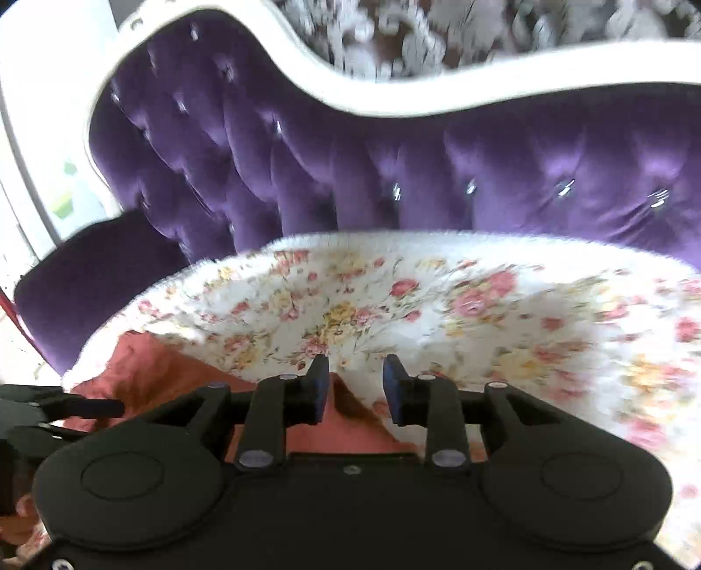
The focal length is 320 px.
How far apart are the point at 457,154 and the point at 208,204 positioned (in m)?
0.417

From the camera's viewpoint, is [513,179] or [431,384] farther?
[513,179]

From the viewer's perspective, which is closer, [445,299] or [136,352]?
[445,299]

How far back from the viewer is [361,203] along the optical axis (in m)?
0.418

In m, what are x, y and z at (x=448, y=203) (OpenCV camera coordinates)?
(0.106, -0.092, 0.349)

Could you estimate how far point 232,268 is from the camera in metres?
0.470

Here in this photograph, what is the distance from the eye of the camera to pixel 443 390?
8.7 centimetres

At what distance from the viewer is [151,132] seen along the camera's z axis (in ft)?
1.512

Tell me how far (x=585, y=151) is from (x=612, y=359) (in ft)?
0.595

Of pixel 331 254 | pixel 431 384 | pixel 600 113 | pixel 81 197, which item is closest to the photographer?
pixel 431 384

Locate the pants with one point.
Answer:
(346, 417)

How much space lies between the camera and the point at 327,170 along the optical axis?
1.376 ft

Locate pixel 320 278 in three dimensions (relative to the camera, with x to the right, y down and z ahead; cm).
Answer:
(-3.7, -0.7, 36.0)

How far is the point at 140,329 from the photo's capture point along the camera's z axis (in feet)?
1.347

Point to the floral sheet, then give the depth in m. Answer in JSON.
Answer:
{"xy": [548, 329], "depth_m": 0.201}

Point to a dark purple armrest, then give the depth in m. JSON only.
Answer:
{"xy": [88, 281], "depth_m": 0.448}

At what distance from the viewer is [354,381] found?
22.5 cm

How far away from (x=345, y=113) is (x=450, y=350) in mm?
326

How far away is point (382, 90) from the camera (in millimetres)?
354

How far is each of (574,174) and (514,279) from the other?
11.8 cm
